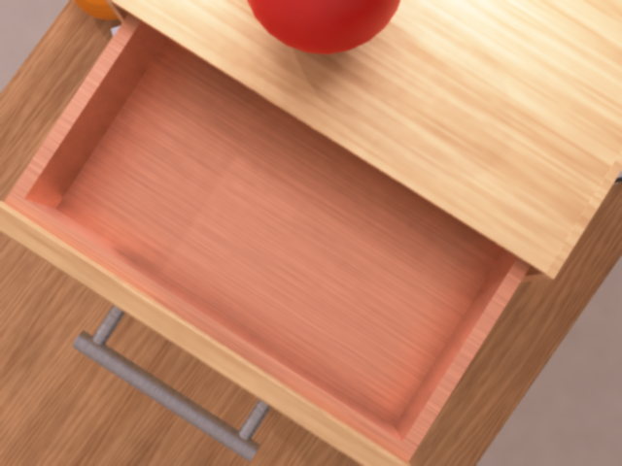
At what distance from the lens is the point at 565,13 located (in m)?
0.481

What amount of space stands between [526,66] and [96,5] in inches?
19.57

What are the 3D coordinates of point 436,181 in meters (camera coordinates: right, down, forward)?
(0.063, -0.026, 0.476)

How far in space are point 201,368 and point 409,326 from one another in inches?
14.87

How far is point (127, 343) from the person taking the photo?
2.911ft

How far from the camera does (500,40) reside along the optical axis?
0.481 meters

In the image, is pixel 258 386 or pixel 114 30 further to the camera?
pixel 114 30

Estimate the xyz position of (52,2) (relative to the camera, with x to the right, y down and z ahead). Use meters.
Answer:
(-0.499, -0.446, 1.836)

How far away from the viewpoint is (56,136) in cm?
50.1

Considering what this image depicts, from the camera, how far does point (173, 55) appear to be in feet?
1.846

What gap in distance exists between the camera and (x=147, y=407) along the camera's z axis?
88.3cm

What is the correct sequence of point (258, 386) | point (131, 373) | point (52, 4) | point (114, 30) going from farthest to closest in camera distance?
point (52, 4) → point (114, 30) → point (131, 373) → point (258, 386)

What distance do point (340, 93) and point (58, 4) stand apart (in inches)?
58.78

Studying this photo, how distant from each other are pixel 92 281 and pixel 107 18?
0.460 metres

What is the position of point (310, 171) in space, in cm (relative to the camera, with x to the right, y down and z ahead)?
(0.0, -3.6, 55.7)

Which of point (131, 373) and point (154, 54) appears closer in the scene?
point (131, 373)

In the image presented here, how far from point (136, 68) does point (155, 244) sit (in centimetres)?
10.2

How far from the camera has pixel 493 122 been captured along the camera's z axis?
18.81 inches

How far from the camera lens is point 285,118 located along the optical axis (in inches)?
22.02

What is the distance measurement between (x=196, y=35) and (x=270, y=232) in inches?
5.05

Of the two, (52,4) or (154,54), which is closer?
(154,54)

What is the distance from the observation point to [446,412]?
2.886 ft

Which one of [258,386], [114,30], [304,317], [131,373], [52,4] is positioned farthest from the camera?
[52,4]
